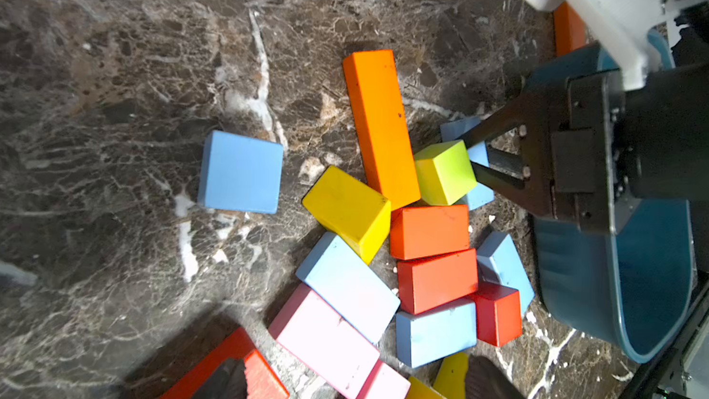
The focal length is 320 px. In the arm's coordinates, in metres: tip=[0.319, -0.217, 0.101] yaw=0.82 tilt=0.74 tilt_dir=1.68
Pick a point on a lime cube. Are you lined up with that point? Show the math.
Lime cube: at (443, 173)
Where the gripper would land if lowered straight down: (266, 303)
Gap right in the picture: about 0.096 m
Gap up in the picture: about 0.065 m
Picture right, in the arm's axes = (cos(yaw), sin(yaw)) = (cos(0.82), sin(0.82)) = (0.682, 0.731)
Picture up, in the arm's axes = (-sin(yaw), cos(yaw)) = (-0.731, 0.682)
Move = gap right * picture right + gap up * picture up = 0.096 * (0.682, 0.731) + 0.065 * (-0.731, 0.682) = (0.018, 0.115) m
New position = tip + move = (0.319, -0.217) + (0.018, 0.115) = (0.337, -0.102) m
Distance to move = sqrt(0.018^2 + 0.115^2) = 0.116 m
Lined up (within 0.02 m)? 0.116 >= 0.02, so no
